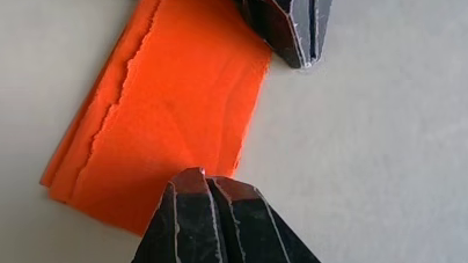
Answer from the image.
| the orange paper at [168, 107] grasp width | 39 mm |
